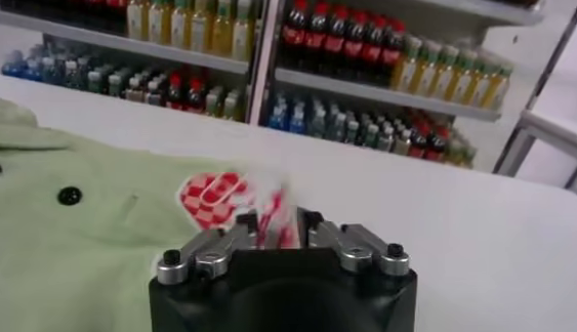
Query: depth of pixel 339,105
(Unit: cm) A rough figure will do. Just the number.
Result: 149
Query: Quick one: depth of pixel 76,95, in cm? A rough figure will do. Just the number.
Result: 44
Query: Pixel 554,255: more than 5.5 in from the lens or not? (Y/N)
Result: Y
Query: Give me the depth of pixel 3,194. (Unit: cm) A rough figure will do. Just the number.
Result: 25
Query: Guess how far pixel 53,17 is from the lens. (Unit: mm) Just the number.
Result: 1148
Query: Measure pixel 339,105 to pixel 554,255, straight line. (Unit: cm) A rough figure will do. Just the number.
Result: 121
